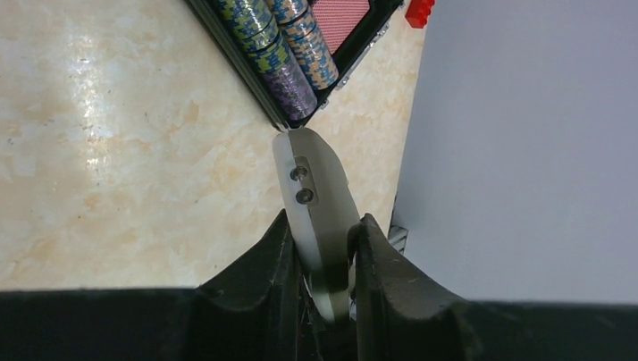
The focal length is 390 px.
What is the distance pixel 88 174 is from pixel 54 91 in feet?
0.224

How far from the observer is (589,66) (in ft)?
1.781

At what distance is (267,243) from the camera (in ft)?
0.357

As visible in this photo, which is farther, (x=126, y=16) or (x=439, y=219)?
(x=439, y=219)

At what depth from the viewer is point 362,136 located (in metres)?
0.585

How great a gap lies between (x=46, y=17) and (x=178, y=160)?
14.9 cm

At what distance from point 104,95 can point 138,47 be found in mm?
46

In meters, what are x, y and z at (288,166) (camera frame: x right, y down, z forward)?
(-0.010, -0.004, 0.124)

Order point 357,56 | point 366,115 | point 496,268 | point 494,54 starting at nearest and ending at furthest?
1. point 357,56
2. point 366,115
3. point 494,54
4. point 496,268

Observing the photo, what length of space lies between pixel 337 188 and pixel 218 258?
35.0 centimetres

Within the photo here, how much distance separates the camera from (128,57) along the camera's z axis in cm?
30.3

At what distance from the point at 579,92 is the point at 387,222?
381 mm

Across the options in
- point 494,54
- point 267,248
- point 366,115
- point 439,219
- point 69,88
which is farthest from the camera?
point 439,219

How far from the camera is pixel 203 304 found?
0.041 metres

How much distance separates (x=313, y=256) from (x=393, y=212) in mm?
709

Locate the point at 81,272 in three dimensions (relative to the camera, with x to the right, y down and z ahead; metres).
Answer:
(-0.201, 0.078, 0.330)

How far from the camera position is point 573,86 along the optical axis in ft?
1.837

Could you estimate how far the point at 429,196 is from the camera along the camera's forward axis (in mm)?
748

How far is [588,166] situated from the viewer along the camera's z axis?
565mm

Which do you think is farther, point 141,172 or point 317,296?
point 141,172

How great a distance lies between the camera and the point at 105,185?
322 millimetres

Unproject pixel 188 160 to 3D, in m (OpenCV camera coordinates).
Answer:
(-0.125, -0.019, 0.374)
